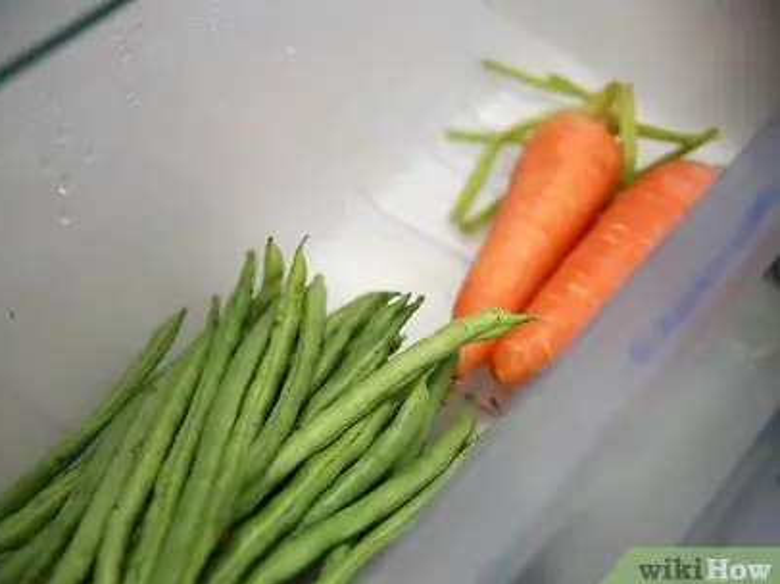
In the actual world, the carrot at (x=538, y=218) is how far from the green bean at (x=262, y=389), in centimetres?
19.4 cm

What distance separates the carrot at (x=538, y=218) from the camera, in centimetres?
74.1 cm

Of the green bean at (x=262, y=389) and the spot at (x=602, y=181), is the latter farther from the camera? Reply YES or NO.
YES

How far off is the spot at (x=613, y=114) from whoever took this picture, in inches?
30.8 in

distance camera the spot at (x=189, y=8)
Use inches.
26.7 in

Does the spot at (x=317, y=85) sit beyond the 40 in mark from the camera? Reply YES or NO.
NO

